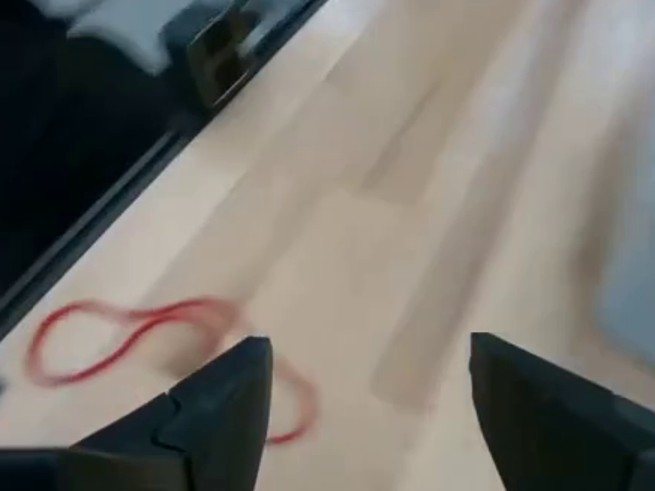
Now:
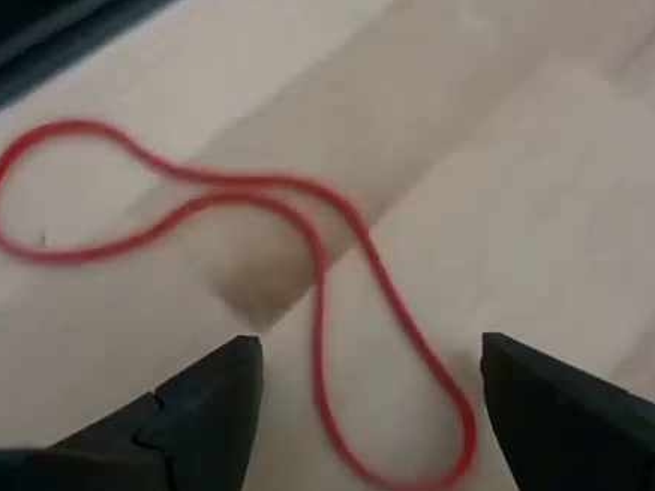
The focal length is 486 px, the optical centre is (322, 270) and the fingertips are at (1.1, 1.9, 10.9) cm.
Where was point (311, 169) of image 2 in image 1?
[203, 292]
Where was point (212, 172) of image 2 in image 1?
[149, 311]
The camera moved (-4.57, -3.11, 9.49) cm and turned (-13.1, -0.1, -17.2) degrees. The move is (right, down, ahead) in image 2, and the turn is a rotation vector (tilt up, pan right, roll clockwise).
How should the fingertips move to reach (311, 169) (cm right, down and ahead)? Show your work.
Match in image 1: (203, 292)
Lens distortion: small
With the camera's turn undone = (203, 292) rotated by (13.1, 0.1, 17.2) degrees = (217, 144)
Parallax in x = 217 − 311 = -94 px
Pixels from centre = 217 − 322 = -105 px
Depth = (focal length × move right − pixels from centre × move ahead) / parallax = (486 × (-4.57) − (-105) × 9.49) / (-94) = (-2221.02 − (-996.45)) / (-94) = -1224.57 / (-94) = 13.0 cm
Right of the camera = (x − centre x) × depth / focal length = (311 − 322) × 13.0 / 486 = -0.3 cm
Down from the camera = (y − centre y) × depth / focal length = (169 − 270) × 13.0 / 486 = -2.7 cm
Offset = (right, down, depth) − fingertips = (-0.3, -2.7, 13.0) − (1.1, 1.9, 10.9) = (-1.4, -4.6, 2.1) cm
Between the fingers? no
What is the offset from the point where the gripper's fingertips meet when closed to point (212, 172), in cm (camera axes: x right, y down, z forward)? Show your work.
Match in image 1: (149, 311)
Lens distortion: small
With the camera's turn undone = (149, 311) rotated by (13.1, 0.1, 17.2) degrees = (159, 147)
Parallax in x = 159 − 212 = -53 px
Pixels from centre = 159 − 322 = -163 px
Depth = (focal length × move right − pixels from centre × move ahead) / parallax = (486 × (-4.57) − (-163) × 9.49) / (-53) = (-2221.02 − (-1546.87)) / (-53) = -674.15 / (-53) = 12.7 cm
Right of the camera = (x − centre x) × depth / focal length = (212 − 322) × 12.7 / 486 = -2.9 cm
Down from the camera = (y − centre y) × depth / focal length = (172 − 270) × 12.7 / 486 = -2.6 cm
Offset = (right, down, depth) − fingertips = (-2.9, -2.6, 12.7) − (1.1, 1.9, 10.9) = (-4.0, -4.5, 1.8) cm
Between the fingers? no
